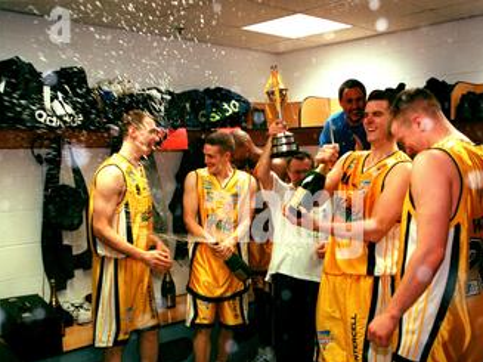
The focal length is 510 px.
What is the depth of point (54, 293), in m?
2.754
